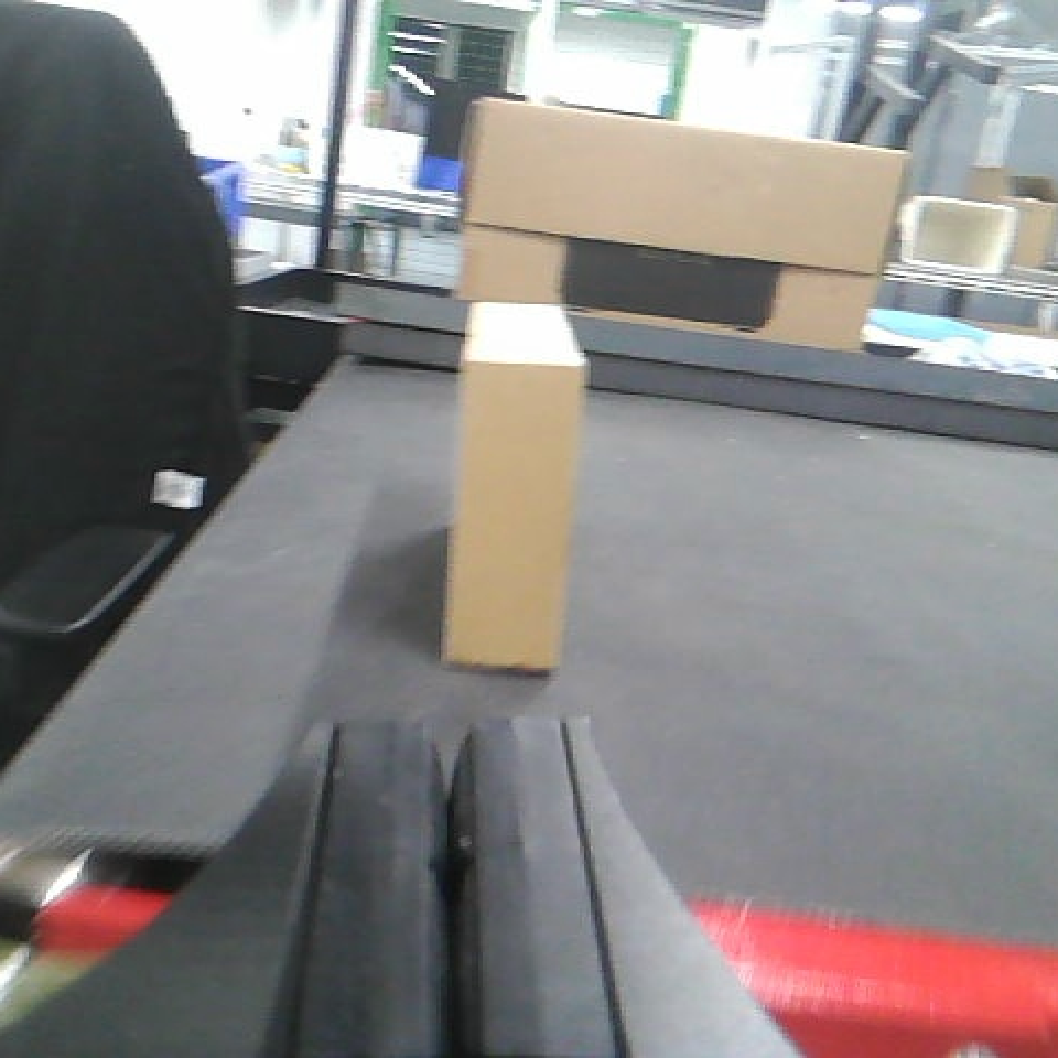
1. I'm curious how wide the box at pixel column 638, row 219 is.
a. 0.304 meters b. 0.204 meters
b
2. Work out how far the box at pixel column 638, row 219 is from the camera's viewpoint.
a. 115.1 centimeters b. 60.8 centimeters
a
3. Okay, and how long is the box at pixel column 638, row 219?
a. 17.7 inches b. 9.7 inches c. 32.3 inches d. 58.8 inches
a
